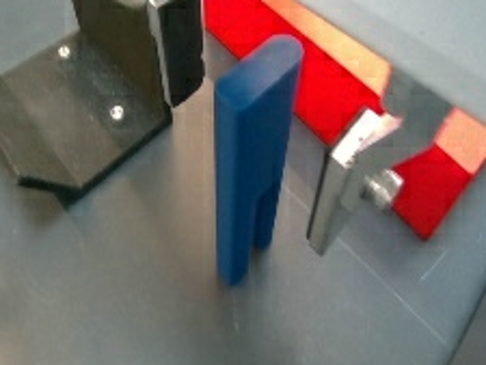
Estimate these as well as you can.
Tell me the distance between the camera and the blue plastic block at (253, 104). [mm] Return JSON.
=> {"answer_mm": 117}
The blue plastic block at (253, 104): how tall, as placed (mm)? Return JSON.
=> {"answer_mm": 100}
